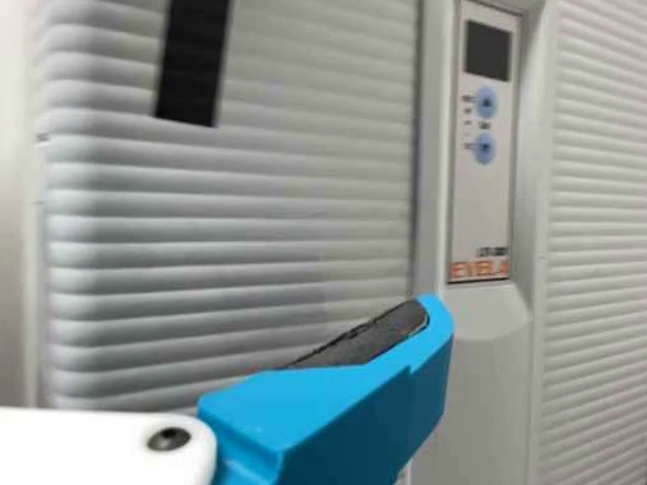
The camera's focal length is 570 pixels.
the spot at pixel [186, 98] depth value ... 5.7 inches.
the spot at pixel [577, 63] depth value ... 7.9 inches.
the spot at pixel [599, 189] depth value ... 8.2 inches.
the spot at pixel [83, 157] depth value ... 5.4 inches.
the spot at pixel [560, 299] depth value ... 8.0 inches.
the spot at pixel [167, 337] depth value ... 5.8 inches.
